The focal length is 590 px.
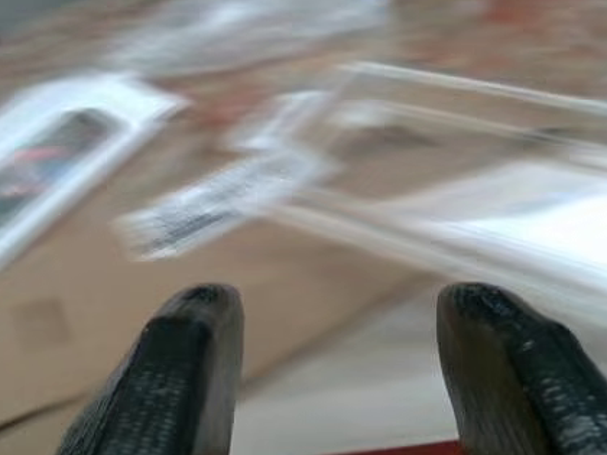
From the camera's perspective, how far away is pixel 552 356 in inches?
2.71

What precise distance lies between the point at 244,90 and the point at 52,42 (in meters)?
0.435

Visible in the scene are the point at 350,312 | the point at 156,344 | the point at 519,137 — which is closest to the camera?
the point at 156,344

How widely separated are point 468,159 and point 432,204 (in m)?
0.038

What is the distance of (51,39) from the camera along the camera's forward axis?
2.494 ft

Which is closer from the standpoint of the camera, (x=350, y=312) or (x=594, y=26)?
(x=350, y=312)

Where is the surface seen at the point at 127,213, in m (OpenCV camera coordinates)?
(-0.096, -0.008, 0.322)

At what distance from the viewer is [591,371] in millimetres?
67

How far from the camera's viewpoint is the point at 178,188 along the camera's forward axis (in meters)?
0.330

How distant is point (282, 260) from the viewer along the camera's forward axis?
0.835ft

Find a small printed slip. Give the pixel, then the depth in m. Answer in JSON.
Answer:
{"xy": [197, 205], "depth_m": 0.303}

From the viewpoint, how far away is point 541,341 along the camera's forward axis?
7.2 cm

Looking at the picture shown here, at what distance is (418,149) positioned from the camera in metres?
0.299

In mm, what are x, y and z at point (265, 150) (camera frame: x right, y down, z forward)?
(-21, -42, 330)

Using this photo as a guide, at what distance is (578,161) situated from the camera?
0.268 m

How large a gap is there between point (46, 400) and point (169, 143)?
0.222 m

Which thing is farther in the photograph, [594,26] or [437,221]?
[594,26]

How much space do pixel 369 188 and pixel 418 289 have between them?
68 millimetres
